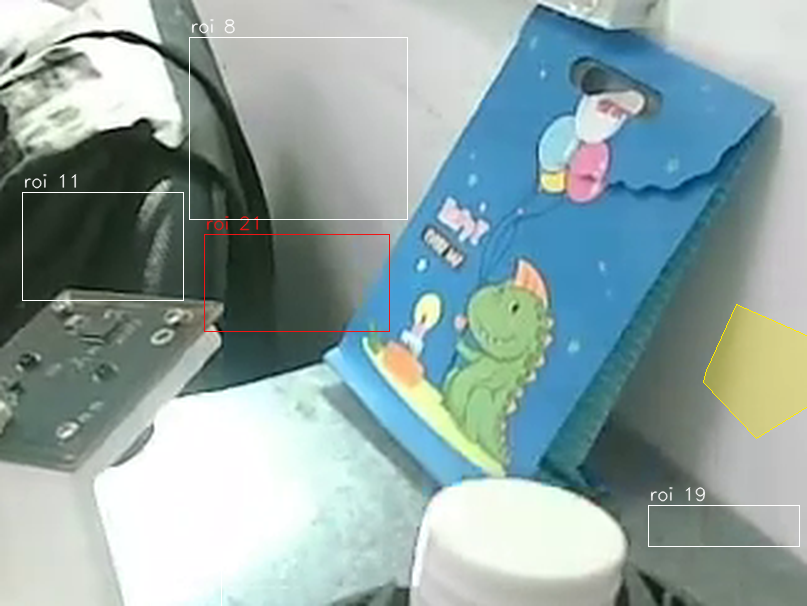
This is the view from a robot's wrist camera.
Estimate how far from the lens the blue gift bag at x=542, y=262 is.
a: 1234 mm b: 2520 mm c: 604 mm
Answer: c
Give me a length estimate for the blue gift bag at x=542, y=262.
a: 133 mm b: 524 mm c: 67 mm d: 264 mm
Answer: d
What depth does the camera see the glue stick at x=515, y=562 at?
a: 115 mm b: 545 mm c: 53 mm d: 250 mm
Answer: a
